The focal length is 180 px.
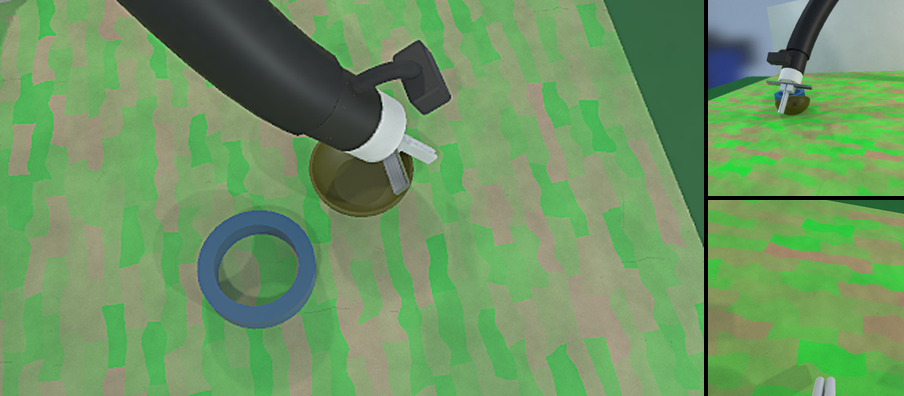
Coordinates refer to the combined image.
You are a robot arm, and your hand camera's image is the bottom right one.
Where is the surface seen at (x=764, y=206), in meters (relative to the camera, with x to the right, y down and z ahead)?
(-0.050, -0.114, 0.247)

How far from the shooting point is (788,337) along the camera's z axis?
0.495ft

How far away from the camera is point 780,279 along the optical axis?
184 millimetres

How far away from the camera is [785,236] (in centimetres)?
21.7

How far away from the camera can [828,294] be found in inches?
6.77

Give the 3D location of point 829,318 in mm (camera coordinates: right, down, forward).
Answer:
(21, 18, 158)

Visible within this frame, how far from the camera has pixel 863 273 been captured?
0.185m

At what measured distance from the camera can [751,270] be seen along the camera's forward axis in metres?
0.191

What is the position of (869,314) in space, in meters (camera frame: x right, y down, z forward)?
(0.058, 0.015, 0.159)

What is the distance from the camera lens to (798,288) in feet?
0.581

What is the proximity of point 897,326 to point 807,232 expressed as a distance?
0.480ft

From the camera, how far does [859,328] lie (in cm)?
15.2

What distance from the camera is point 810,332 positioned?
15.2 cm
